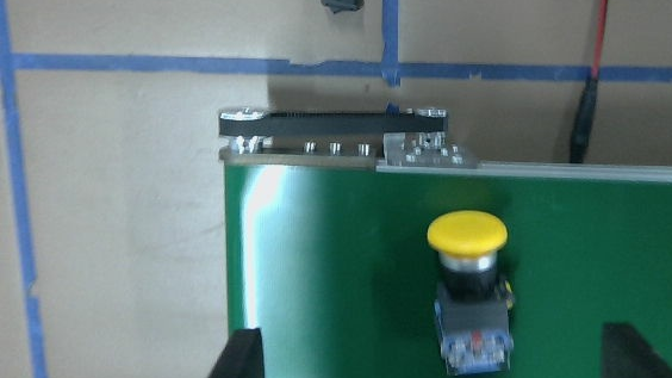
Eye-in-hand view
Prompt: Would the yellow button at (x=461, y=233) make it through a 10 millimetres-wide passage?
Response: no

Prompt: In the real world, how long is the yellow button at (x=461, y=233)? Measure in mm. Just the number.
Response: 40

